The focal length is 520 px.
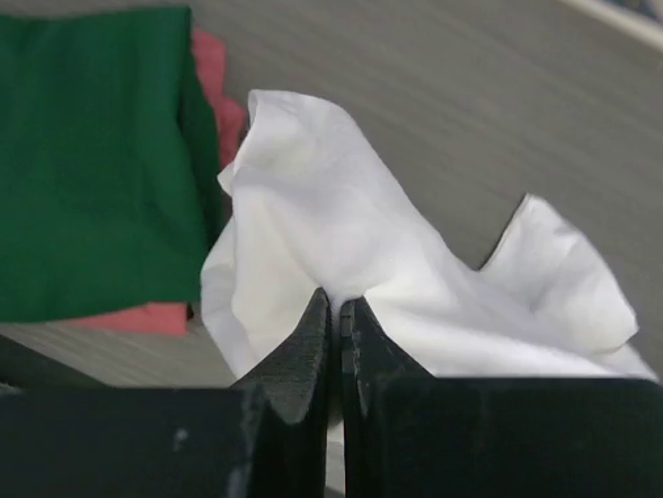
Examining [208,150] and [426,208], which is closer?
[208,150]

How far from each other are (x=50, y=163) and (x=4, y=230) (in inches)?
1.85

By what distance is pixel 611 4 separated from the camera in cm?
40.4

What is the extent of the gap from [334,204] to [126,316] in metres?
0.242

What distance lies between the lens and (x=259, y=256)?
0.593 feet

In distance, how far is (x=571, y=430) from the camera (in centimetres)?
3.2

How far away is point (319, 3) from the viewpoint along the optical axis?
401 millimetres

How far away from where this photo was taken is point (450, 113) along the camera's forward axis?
0.410m

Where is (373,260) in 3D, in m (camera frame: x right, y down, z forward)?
(0.014, 0.004, 0.168)

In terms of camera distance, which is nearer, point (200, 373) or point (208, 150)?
point (208, 150)

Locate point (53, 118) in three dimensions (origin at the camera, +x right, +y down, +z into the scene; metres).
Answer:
(-0.169, -0.079, 0.316)

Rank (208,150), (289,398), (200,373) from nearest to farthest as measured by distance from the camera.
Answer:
(289,398) < (208,150) < (200,373)

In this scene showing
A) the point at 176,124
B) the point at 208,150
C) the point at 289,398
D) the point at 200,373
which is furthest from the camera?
the point at 200,373

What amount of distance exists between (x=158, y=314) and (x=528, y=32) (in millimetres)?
364

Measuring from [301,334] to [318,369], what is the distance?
0.070 feet

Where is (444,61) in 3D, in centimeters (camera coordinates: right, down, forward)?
(9.1, -15.1, 40.9)

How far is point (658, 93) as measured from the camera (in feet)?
1.391

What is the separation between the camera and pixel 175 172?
314 millimetres

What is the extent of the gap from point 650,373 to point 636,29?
0.287 m

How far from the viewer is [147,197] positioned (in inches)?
12.38

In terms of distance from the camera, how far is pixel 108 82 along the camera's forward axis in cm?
32.5

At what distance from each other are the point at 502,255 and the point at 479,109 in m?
0.120

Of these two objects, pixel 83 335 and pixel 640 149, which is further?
pixel 640 149
